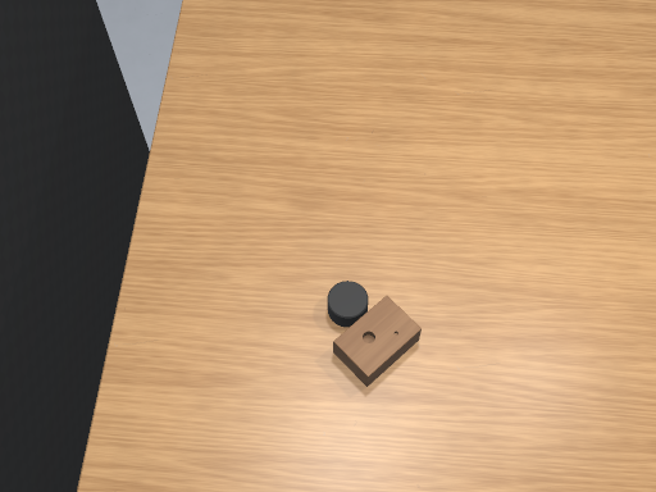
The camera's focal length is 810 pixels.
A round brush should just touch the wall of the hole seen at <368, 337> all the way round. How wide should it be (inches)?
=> 0.5
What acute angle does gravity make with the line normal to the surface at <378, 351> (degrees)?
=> 0
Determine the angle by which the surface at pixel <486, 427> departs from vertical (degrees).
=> 90
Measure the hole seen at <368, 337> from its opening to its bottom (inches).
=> 0.4
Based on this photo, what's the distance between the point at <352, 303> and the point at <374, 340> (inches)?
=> 2.0
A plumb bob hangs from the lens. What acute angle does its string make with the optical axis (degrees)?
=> 28
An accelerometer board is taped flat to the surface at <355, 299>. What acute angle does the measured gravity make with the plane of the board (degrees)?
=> 90
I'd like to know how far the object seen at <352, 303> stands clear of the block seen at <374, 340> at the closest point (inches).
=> 0.2
